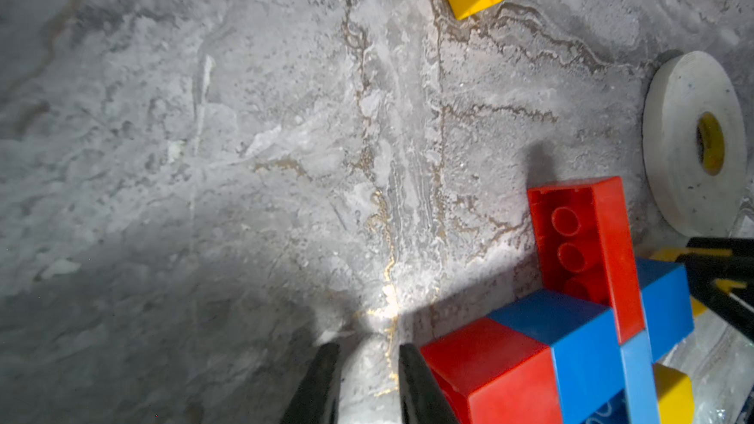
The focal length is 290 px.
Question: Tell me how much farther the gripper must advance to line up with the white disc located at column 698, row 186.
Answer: 11.3 cm

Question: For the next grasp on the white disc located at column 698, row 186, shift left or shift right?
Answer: Right

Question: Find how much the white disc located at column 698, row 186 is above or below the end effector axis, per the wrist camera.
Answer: 0.8 cm up

